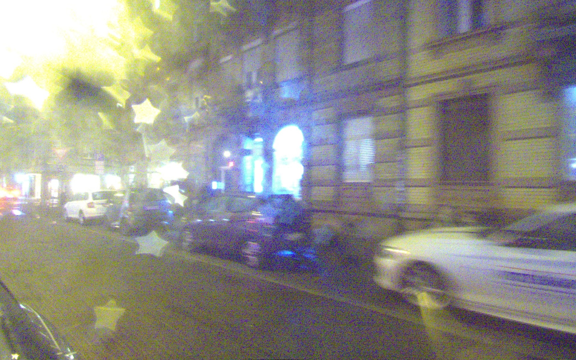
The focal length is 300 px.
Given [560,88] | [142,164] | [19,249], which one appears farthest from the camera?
[142,164]

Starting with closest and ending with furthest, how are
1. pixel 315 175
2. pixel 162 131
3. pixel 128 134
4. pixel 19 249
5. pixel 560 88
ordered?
pixel 560 88 → pixel 19 249 → pixel 315 175 → pixel 162 131 → pixel 128 134

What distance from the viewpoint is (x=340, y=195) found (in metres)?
9.83

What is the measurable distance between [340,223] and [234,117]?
641cm

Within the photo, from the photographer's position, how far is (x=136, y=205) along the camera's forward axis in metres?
9.76

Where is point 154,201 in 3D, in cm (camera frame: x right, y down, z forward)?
(-438, 74, 1018)

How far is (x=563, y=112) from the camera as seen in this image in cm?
632

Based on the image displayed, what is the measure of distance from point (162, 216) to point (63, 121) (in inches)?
1439

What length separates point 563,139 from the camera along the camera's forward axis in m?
6.28

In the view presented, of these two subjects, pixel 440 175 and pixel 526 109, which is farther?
pixel 440 175

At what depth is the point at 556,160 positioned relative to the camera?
6.36 metres

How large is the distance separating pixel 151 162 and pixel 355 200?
46.2 ft

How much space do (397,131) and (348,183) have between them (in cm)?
214

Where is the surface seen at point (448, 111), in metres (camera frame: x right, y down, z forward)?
(4.35, -1.74, 7.89)

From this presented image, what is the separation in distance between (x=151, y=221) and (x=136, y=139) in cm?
1125

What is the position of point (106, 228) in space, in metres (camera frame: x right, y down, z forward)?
(-6.38, 1.72, 10.80)

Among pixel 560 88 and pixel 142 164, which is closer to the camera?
pixel 560 88

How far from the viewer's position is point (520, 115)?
22.2 feet

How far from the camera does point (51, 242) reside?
330 inches

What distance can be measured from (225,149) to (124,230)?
6548 millimetres

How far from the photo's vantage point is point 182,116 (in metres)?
16.2

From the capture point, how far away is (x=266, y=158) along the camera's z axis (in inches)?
464

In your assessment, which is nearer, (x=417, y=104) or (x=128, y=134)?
(x=417, y=104)
